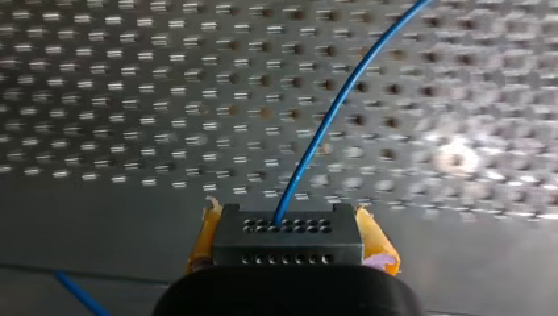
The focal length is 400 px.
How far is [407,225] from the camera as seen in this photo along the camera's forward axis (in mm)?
249

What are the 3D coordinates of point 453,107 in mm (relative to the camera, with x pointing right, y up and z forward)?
(103, 37, 237)

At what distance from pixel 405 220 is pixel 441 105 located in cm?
7.3

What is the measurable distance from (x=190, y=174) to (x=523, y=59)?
211 millimetres

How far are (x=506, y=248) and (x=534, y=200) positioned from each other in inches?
1.32

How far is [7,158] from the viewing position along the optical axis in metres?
0.263

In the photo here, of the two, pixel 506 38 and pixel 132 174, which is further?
pixel 132 174

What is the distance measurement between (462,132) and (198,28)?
0.172 m

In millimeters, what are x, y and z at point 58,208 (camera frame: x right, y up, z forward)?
(-148, -26, 265)

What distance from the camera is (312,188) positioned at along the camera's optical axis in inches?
9.84

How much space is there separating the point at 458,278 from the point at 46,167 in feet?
0.902

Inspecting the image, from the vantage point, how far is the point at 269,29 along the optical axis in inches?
9.39

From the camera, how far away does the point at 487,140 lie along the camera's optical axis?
0.238 m

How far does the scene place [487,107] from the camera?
0.773 ft

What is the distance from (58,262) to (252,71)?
0.184 metres

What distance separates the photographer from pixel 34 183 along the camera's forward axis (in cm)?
26.4

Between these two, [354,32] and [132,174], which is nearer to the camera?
[354,32]

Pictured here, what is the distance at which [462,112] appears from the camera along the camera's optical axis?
237 mm

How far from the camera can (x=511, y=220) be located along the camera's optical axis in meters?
0.243

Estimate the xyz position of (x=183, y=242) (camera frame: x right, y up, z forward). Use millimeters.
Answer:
(-64, -49, 262)
